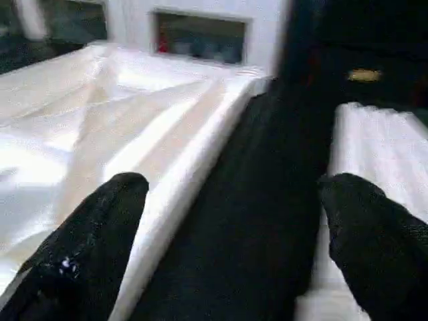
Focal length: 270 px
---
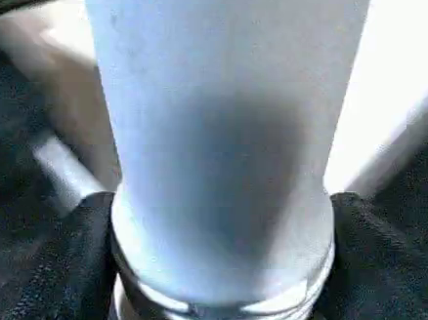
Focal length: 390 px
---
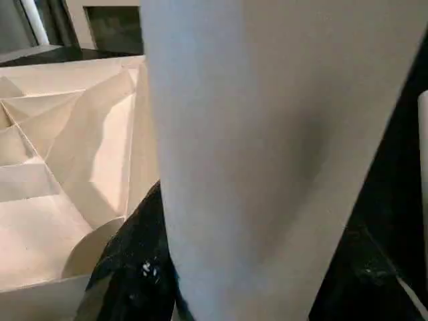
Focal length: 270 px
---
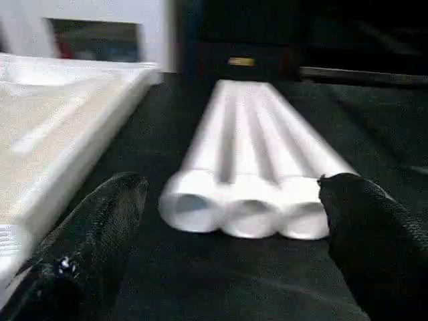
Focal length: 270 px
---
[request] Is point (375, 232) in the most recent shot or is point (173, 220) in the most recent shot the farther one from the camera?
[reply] Comparing how far point (375, 232) in the most recent shot and point (173, 220) in the most recent shot are from the camera, the farther is point (173, 220) in the most recent shot.
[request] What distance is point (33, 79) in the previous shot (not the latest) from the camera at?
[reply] Point (33, 79) in the previous shot (not the latest) sits 0.327 m from the camera.
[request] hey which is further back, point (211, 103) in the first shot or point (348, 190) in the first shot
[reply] Out of point (211, 103) in the first shot and point (348, 190) in the first shot, the one further from the camera is point (211, 103) in the first shot.
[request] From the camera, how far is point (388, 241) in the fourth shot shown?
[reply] Looking through the camera, point (388, 241) in the fourth shot shown is about 0.068 m away.
